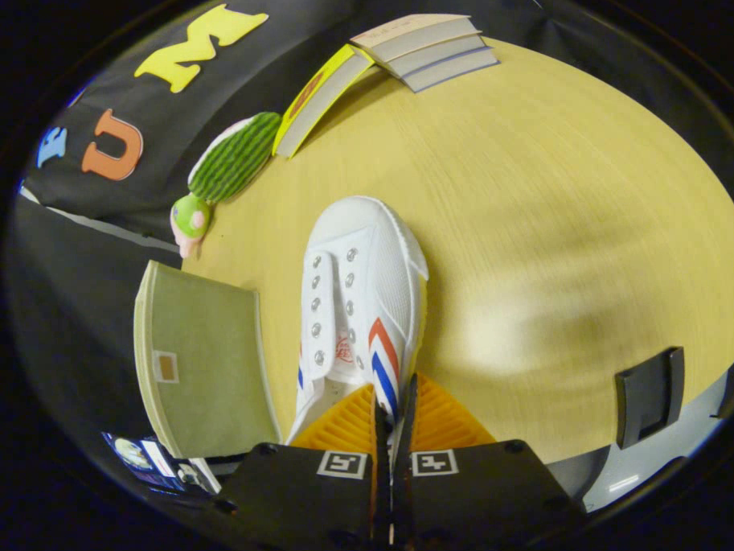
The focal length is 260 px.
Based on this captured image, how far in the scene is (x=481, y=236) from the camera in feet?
0.69

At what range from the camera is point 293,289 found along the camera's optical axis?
0.34 metres

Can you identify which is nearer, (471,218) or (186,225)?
(471,218)

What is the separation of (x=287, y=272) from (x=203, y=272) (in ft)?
1.23

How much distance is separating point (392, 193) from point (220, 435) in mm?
386

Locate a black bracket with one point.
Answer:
[647, 396]

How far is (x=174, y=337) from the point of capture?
9.30 inches

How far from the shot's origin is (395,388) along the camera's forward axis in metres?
0.12

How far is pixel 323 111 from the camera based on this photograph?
1.197 feet

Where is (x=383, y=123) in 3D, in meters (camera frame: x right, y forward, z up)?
(0.017, 0.333, 0.261)

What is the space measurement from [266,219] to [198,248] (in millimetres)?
393

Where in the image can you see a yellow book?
(317, 96)

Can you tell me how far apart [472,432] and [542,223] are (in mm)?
188

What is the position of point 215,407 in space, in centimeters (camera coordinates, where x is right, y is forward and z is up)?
(-18.6, 23.9, -17.6)

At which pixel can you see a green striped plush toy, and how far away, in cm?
(224, 165), 46.3 cm

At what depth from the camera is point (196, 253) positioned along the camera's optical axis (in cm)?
65.7

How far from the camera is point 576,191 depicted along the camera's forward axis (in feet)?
0.54

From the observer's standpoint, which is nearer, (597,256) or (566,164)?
(597,256)

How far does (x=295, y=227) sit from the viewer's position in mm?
371
